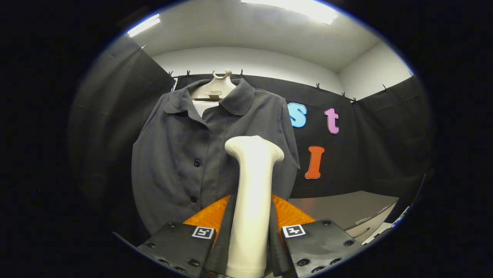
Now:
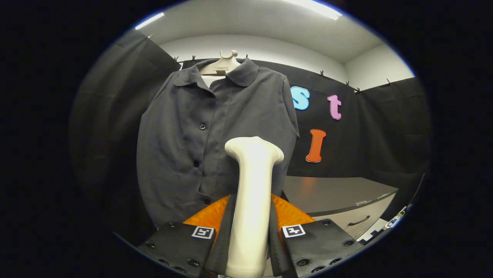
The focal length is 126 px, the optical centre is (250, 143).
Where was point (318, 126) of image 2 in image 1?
[316, 142]
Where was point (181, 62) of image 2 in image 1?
[175, 77]
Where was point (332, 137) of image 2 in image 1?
[331, 152]
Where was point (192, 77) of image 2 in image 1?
[182, 103]
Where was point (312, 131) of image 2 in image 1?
[310, 148]
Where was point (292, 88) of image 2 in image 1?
[288, 105]
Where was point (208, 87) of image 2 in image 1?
[200, 117]
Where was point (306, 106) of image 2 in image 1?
[303, 123]
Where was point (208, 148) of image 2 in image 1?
[204, 185]
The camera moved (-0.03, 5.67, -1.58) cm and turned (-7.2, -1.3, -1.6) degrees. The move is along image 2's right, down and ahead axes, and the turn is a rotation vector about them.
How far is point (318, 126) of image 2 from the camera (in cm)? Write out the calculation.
Same point in image 1: (316, 142)
Lens distortion: too large to triangulate
Estimated depth: about 105.1 cm
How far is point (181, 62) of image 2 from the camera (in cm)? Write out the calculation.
Same point in image 1: (175, 77)
Lens distortion: too large to triangulate
Estimated depth: about 106.2 cm
